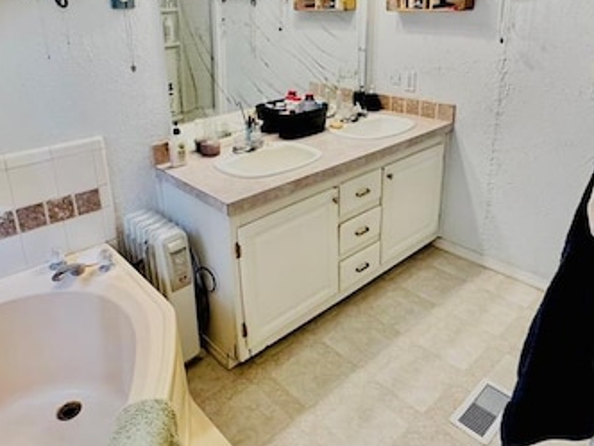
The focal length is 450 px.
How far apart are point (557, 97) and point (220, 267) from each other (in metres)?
1.72

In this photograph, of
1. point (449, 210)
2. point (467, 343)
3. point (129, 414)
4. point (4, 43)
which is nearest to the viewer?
point (129, 414)

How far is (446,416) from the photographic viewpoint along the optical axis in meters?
1.89

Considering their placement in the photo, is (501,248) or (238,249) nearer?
(238,249)

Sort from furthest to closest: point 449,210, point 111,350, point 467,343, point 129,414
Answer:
point 449,210, point 467,343, point 111,350, point 129,414

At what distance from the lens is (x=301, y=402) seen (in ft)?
6.38

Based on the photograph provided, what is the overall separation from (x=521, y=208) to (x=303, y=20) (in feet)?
5.09

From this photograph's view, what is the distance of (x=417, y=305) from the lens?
2.46 m

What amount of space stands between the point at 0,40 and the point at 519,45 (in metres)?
2.22

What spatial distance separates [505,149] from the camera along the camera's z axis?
7.77 ft

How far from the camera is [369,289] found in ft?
8.44

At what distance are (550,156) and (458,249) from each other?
2.63 ft

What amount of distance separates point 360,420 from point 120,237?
4.02 feet

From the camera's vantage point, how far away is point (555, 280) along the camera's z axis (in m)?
1.07

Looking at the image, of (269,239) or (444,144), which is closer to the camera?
(269,239)

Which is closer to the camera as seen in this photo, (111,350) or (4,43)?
(4,43)

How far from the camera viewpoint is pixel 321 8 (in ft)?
7.89

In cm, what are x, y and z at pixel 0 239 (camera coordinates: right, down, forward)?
(-111, 5, 167)

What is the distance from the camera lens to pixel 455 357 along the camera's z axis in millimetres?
2152

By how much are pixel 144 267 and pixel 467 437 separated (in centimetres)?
139

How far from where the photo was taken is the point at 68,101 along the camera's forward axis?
1664 millimetres

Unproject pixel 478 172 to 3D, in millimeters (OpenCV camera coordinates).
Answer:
(1000, -299, 2526)

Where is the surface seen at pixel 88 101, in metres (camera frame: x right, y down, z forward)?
(-0.83, -0.49, 1.71)
